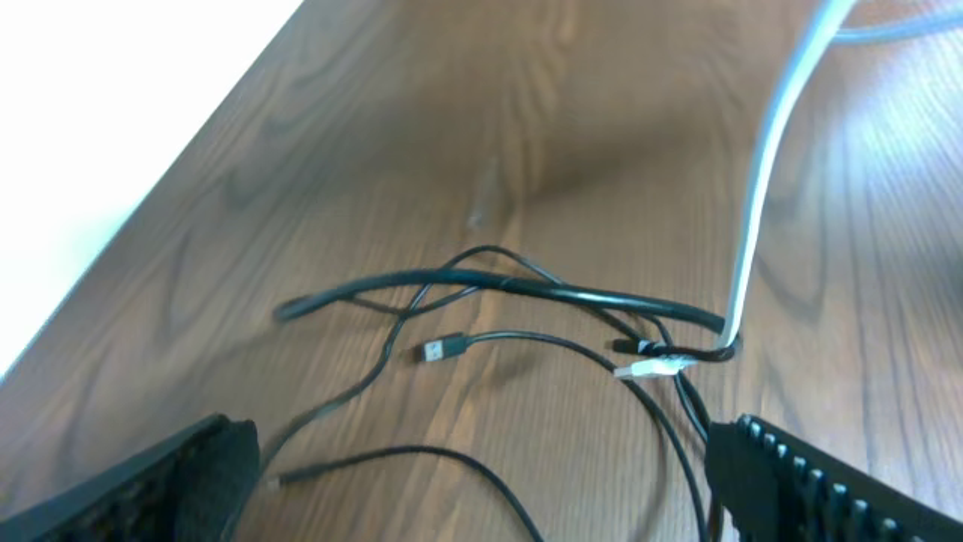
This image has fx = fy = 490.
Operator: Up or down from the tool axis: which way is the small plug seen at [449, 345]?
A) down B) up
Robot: A
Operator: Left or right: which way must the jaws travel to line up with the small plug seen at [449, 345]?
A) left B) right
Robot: A
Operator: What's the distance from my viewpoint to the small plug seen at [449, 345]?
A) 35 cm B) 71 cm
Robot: A
